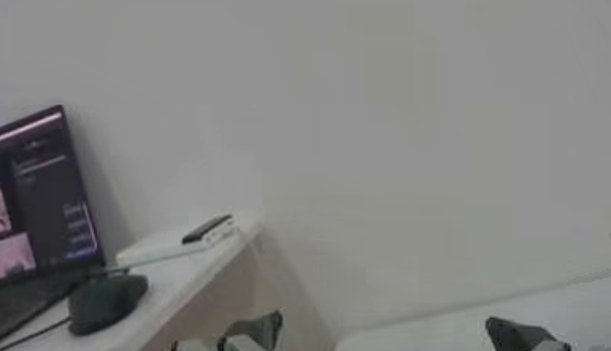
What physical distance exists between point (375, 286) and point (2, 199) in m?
0.60

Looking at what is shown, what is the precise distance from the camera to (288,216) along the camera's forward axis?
76.8 cm

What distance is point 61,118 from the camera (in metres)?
0.83

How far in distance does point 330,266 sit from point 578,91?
0.41 metres

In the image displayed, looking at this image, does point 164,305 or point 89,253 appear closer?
point 164,305

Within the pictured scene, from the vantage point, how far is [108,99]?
815mm

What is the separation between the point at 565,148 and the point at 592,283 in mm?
180

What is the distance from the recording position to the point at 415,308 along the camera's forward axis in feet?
2.42

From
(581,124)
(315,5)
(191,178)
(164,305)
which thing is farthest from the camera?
(191,178)

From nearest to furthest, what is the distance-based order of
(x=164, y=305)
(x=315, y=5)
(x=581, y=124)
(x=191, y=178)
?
(x=164, y=305), (x=581, y=124), (x=315, y=5), (x=191, y=178)

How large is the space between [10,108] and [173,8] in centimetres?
32.6

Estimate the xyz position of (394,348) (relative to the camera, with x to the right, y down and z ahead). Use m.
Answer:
(0.119, 0.231, 0.680)

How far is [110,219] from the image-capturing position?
85.9 cm

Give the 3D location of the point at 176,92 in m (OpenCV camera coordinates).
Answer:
(-0.182, -0.118, 0.780)

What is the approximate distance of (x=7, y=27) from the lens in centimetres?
84.2

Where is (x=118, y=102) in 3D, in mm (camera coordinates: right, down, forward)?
(-274, -107, 811)

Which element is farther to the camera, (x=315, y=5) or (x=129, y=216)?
(x=129, y=216)

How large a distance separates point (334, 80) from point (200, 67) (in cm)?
19.4

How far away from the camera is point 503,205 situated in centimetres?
67.1

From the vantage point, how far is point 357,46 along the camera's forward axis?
68.8 centimetres

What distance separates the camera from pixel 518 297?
2.212 ft

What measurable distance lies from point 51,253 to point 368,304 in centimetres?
50.2
